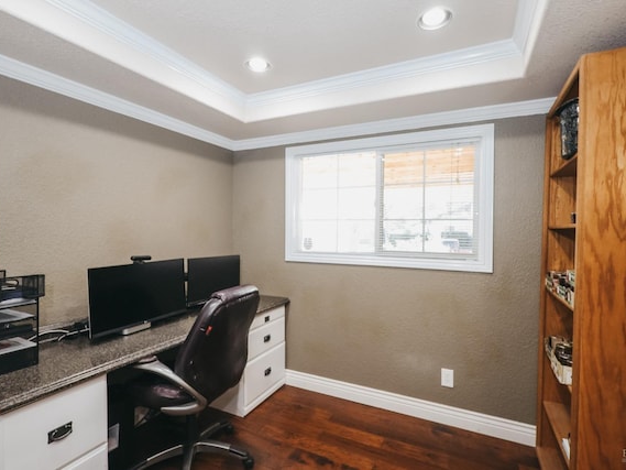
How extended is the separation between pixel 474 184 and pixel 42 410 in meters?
2.75

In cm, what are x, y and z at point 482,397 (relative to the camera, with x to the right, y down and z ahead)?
(122, 118, 234)

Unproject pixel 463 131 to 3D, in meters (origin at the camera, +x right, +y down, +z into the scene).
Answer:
(1.10, -0.76, 2.37)

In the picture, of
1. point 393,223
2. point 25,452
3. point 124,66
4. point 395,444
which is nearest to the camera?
point 25,452

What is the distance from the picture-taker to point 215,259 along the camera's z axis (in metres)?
2.73

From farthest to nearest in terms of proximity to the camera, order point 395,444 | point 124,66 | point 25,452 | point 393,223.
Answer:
point 393,223
point 395,444
point 124,66
point 25,452

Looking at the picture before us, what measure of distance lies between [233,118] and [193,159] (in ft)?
1.87

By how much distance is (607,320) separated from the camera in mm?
1265

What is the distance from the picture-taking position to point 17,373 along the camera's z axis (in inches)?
53.6

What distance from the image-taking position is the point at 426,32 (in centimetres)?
175

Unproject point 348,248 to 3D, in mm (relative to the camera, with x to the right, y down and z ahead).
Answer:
(311, 117, 2867)

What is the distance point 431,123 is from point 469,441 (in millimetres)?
2278

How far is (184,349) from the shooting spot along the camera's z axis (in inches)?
63.2

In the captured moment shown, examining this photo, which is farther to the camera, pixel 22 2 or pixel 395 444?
pixel 395 444

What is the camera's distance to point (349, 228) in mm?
2864

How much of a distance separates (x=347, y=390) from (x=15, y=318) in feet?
7.58

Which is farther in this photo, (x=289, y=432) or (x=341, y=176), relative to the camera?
(x=341, y=176)

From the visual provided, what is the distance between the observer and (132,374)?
2201mm

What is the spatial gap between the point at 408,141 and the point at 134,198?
2.11 metres

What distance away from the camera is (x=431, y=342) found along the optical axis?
2479 mm

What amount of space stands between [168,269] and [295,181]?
53.5 inches

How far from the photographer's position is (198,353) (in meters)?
1.61

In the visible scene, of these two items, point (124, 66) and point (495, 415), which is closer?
point (124, 66)
